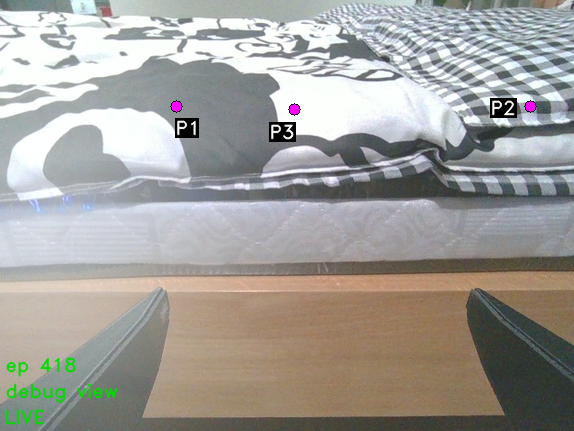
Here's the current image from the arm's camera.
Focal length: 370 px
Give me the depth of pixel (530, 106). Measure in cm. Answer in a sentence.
From where the picture was taken, pixel (530, 106) is about 24.9 centimetres away.
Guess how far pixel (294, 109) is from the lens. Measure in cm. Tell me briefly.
The depth of pixel (294, 109) is 24.8 centimetres.
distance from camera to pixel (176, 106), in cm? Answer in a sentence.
From the look of it, pixel (176, 106) is 24.6 centimetres from the camera.
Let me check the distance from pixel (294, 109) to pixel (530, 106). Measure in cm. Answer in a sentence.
The actual distance between pixel (294, 109) and pixel (530, 106) is close to 16.2 centimetres.
